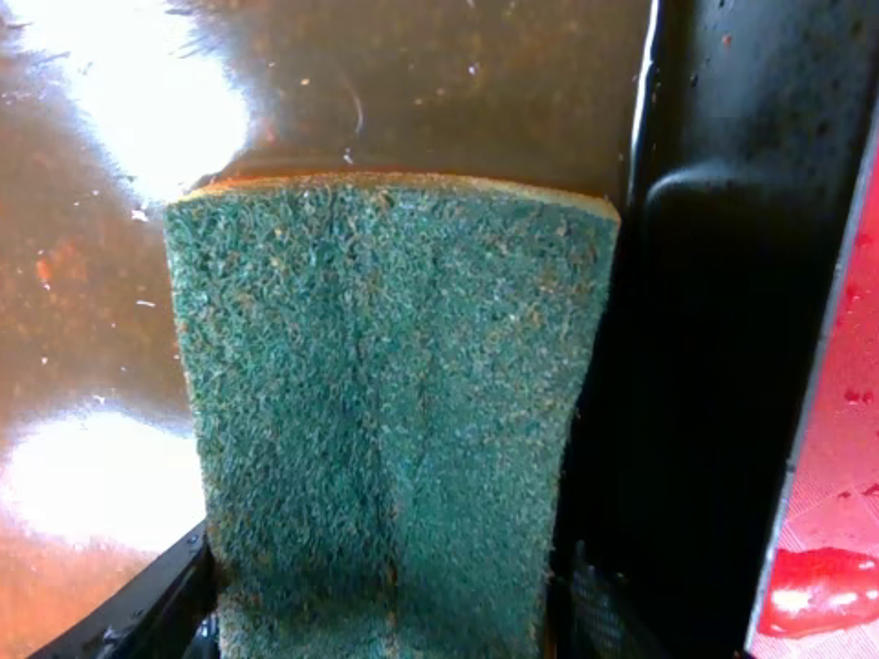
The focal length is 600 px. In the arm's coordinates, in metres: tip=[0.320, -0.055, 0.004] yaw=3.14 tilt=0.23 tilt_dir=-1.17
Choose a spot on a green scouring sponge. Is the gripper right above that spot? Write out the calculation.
Green scouring sponge: at (389, 403)
Where the gripper would land: (394, 541)
Offset right in the picture: about 0.000 m
Offset up in the picture: about 0.027 m
Picture right, in the arm's axes = (cos(yaw), sin(yaw)) = (cos(3.14), sin(3.14)) = (-1.000, 0.002)
Picture up, in the arm's axes = (-sin(yaw), cos(yaw)) = (-0.002, -1.000)
Move = offset right * picture right + offset up * picture up = 0.000 * (-1.000, 0.002) + 0.027 * (-0.002, -1.000) = (0.000, -0.027) m
Goal = tip + move = (0.320, -0.055) + (0.000, -0.027) = (0.320, -0.082) m
Distance to move = sqrt(0.000^2 + (-0.027)^2) = 0.027 m
Lined up (within 0.02 m)? 0.027 >= 0.02, so no
